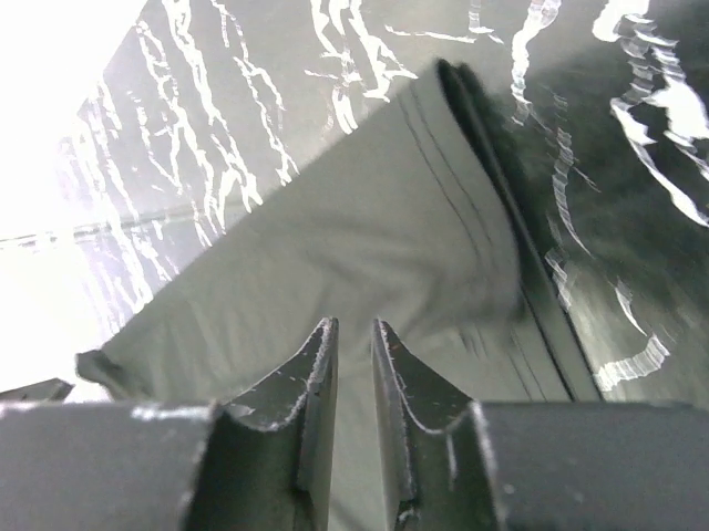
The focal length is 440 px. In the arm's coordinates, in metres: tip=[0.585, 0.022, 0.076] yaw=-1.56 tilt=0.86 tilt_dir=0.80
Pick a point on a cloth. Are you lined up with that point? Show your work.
Cloth: at (331, 221)
Where the gripper would land, going straight down: (443, 280)
Gap right in the picture ≈ -0.066 m
Gap up in the picture ≈ 0.019 m
Picture right, in the arm's axes = (cos(yaw), sin(yaw)) = (cos(-1.56), sin(-1.56)) = (0.011, -1.000)
Picture up, in the arm's axes = (-sin(yaw), cos(yaw)) = (1.000, 0.011)
Move = gap right × picture right + gap up × picture up = -0.066 × (0.011, -1.000) + 0.019 × (1.000, 0.011) = (0.018, 0.066) m
New position = tip + move = (0.585, 0.022) + (0.018, 0.066) = (0.603, 0.088) m
Distance to move = √(0.018² + 0.066²) = 0.068 m
Lined up (within 0.02 m)? 0.068 ≥ 0.02, so no
